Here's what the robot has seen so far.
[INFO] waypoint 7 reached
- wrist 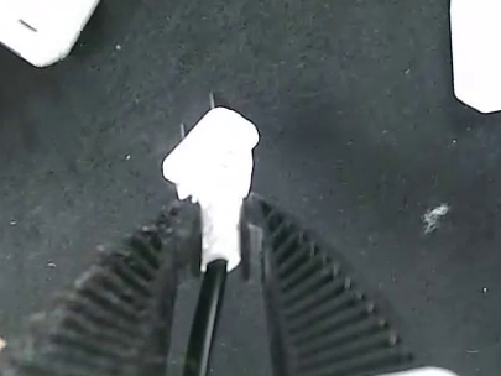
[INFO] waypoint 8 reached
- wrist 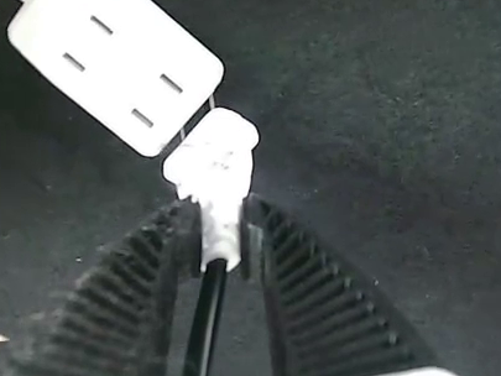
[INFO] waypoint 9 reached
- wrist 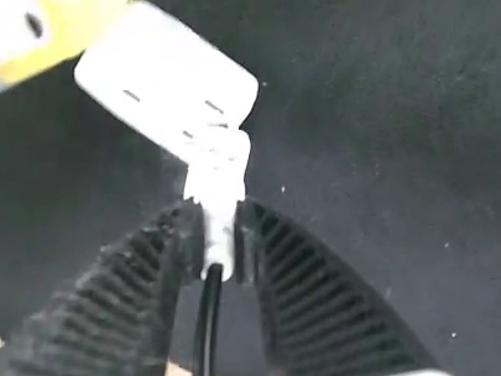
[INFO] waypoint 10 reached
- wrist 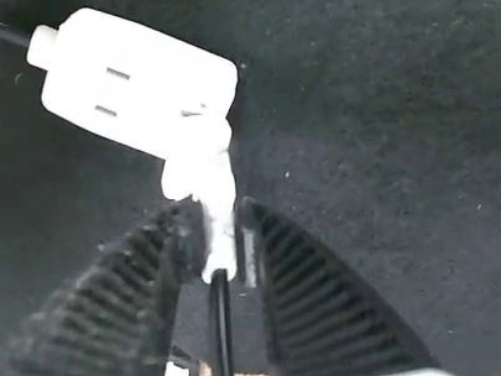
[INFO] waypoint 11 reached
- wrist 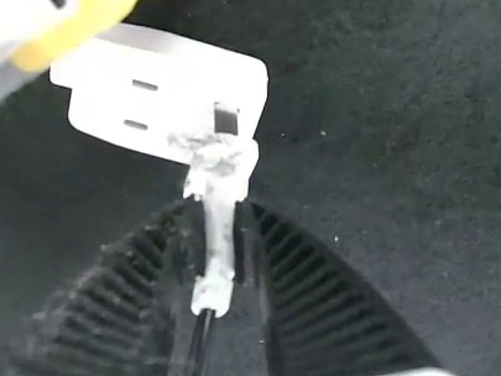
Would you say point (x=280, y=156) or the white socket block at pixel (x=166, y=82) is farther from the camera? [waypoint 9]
point (x=280, y=156)
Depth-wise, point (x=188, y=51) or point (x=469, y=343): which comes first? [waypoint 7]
point (x=188, y=51)
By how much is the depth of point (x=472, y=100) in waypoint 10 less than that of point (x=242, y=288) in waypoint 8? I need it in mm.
28 mm
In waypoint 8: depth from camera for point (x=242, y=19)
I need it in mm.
150 mm
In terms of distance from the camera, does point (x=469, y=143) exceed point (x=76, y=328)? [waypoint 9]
yes
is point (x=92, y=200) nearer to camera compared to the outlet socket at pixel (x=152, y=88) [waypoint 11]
no
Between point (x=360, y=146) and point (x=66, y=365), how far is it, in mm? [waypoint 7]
139 mm
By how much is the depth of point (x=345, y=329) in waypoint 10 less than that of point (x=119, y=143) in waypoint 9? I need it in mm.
97 mm
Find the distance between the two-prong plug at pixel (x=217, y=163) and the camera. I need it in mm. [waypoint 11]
142 mm
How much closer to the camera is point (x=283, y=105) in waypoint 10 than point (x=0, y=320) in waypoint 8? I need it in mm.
30 mm
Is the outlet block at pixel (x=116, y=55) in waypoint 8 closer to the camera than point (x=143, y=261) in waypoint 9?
no
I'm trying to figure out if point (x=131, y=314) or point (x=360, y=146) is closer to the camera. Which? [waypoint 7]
point (x=131, y=314)
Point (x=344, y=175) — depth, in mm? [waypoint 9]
191 mm
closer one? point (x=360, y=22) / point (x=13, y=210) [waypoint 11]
point (x=360, y=22)
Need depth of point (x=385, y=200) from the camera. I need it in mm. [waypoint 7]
211 mm
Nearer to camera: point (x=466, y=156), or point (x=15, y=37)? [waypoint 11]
point (x=15, y=37)
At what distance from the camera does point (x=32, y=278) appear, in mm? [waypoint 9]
221 mm
